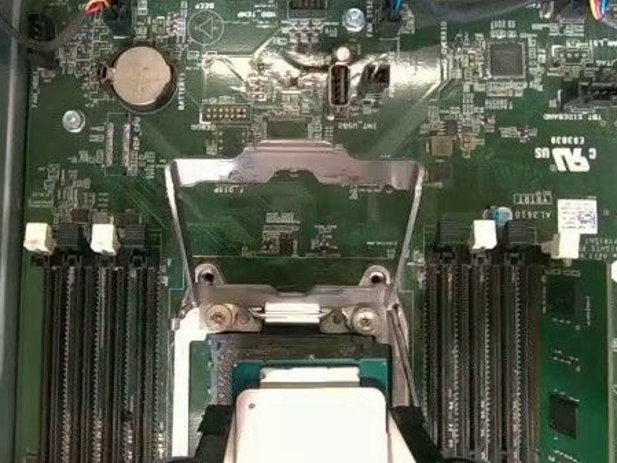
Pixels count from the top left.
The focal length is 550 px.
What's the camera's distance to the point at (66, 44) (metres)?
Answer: approximately 0.180 metres
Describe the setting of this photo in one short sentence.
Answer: It is a close view from above of a green computer motherboard with memory slots and an open processor socket frame.
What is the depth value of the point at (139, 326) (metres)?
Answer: approximately 0.175 metres
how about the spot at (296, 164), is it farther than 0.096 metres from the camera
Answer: yes
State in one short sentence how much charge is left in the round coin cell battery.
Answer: The photo can't show how much charge is left in the battery.
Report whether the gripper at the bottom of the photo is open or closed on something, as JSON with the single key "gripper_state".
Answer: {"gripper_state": "closed"}
